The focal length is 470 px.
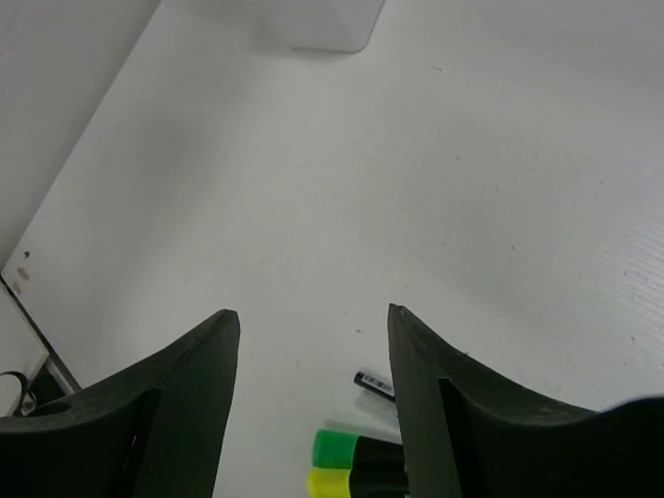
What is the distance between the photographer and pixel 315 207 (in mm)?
396

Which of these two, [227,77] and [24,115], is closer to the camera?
[227,77]

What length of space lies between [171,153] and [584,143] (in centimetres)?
38.8

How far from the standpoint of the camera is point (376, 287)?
352mm

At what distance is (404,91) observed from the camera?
1.267 ft

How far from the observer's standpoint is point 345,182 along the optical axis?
0.390 metres

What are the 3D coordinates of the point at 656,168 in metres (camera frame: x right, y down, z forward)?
(0.199, -0.049, 0.288)

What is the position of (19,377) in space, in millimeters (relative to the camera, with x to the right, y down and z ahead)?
(-343, 142, 508)

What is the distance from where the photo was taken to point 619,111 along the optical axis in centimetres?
30.6

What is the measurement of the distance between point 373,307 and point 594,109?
7.94 inches

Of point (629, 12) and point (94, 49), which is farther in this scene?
point (94, 49)

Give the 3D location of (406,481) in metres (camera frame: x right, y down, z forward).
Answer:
(0.045, 0.141, 0.283)

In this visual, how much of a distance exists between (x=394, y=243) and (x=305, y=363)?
115mm

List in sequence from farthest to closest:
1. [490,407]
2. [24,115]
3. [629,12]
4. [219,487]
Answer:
1. [24,115]
2. [219,487]
3. [629,12]
4. [490,407]

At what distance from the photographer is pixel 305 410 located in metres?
0.352

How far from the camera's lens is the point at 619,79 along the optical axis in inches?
12.28

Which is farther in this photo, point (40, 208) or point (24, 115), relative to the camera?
point (40, 208)

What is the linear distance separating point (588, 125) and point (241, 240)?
0.932ft

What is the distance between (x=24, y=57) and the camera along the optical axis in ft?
1.729

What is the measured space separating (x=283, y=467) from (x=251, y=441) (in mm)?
35

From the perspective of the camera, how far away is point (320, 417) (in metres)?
0.345

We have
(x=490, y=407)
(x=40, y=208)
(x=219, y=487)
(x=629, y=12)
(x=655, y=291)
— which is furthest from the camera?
(x=40, y=208)

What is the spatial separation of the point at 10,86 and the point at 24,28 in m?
0.066
